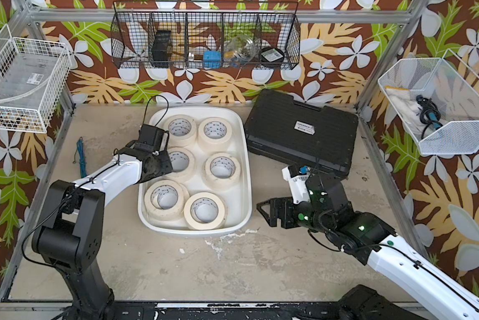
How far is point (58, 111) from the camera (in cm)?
120.8
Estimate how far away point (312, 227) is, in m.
0.66
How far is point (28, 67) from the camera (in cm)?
83.1
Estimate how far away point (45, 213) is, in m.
0.49
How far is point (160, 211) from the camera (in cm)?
87.0
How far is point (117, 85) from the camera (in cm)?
120.9
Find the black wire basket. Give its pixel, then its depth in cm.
(156, 40), 101.5 cm
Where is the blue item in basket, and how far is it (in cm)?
(212, 59), 96.9 cm
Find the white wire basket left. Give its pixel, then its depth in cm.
(15, 80), 80.5 cm
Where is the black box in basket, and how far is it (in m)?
(161, 41), 1.018 m
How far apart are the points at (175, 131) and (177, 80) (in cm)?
21.0
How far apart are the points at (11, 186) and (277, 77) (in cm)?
97.5
